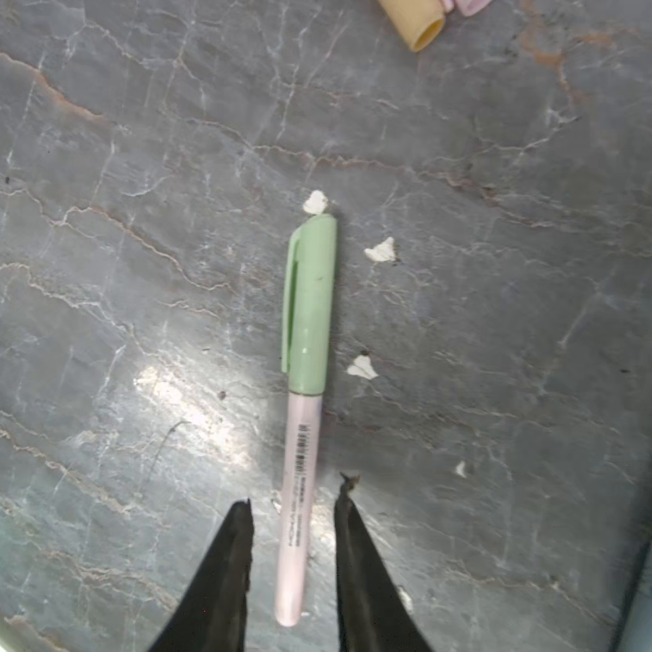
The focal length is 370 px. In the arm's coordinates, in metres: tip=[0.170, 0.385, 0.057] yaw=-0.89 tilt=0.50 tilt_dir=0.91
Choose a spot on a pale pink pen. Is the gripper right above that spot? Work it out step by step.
Pale pink pen: at (299, 451)
Spot straight below the gripper: (297, 470)
Gap right in the image ≈ 0.001 m
Gap up in the image ≈ 0.007 m
Image right, in the arm's axes = (cos(yaw), sin(yaw)) = (cos(-0.89), sin(-0.89)) = (0.629, -0.777)
Image up, in the arm's axes = (-sin(yaw), cos(yaw)) = (0.777, 0.629)
Move = gap right × image right + gap up × image up = 0.001 × (0.629, -0.777) + 0.007 × (0.777, 0.629) = (0.006, 0.004) m
New position = tip + move = (0.170, 0.385) + (0.006, 0.004) = (0.176, 0.389) m
Distance to move = √(0.006² + 0.004²) = 0.007 m
Lined up (within 0.02 m)? 0.007 < 0.02, so yes
